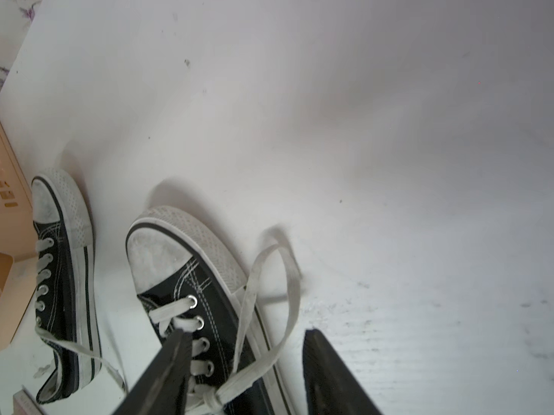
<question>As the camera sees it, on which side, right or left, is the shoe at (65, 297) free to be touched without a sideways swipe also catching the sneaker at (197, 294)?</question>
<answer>Left</answer>
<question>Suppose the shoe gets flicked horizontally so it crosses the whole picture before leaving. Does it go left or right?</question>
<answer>Right</answer>
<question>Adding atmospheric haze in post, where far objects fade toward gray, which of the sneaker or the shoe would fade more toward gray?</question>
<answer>The shoe</answer>
